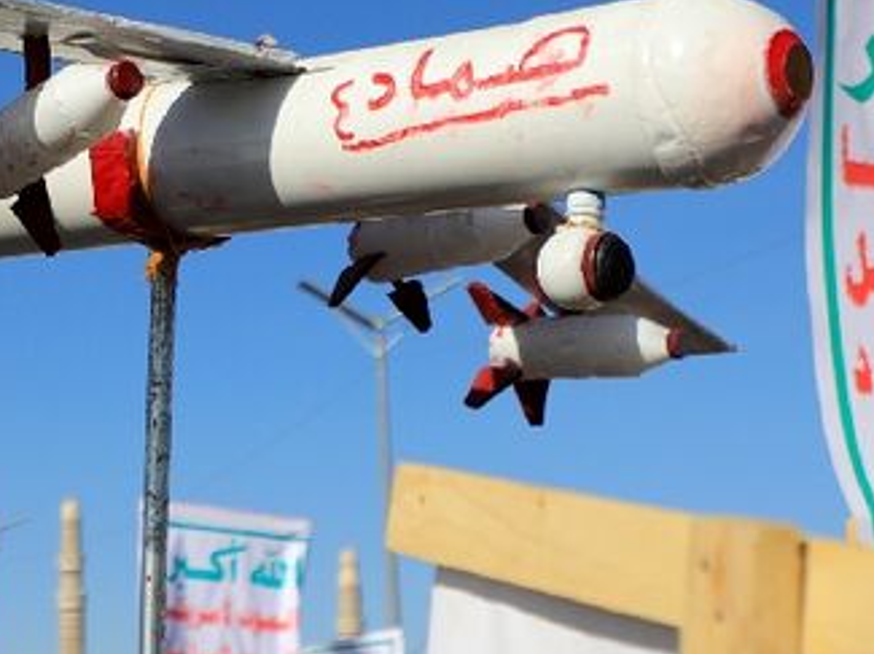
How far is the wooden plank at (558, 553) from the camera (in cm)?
206.4
